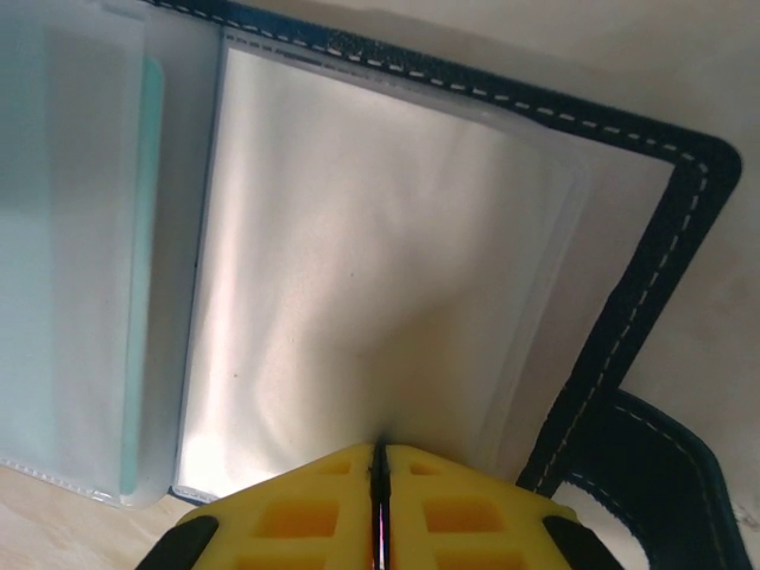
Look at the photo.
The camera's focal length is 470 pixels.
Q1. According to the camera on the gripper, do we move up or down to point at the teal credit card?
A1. up

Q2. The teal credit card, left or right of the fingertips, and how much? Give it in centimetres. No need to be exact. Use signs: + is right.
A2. -4

